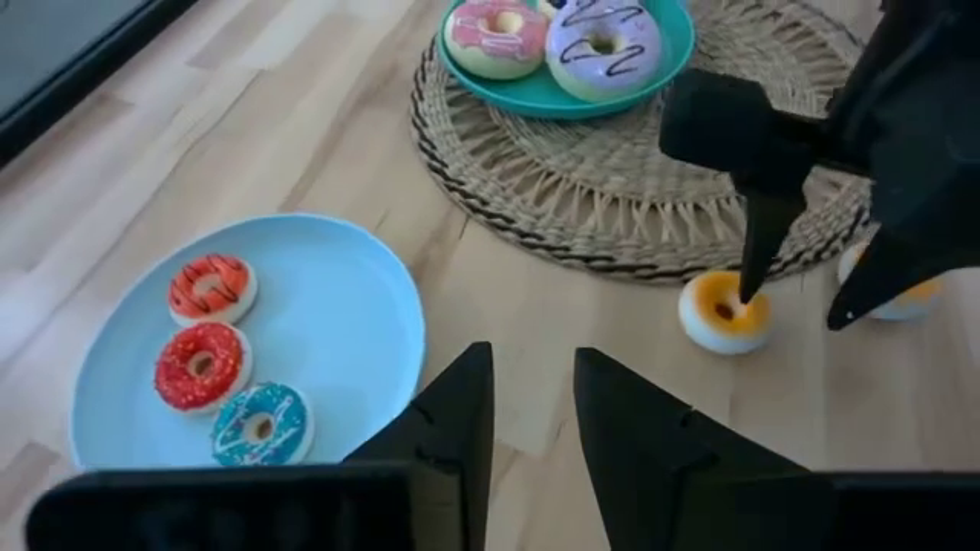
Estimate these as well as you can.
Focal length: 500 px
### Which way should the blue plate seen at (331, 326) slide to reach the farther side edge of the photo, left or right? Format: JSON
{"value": "right"}

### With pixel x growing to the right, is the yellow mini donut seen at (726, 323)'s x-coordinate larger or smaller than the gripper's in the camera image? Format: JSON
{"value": "larger"}

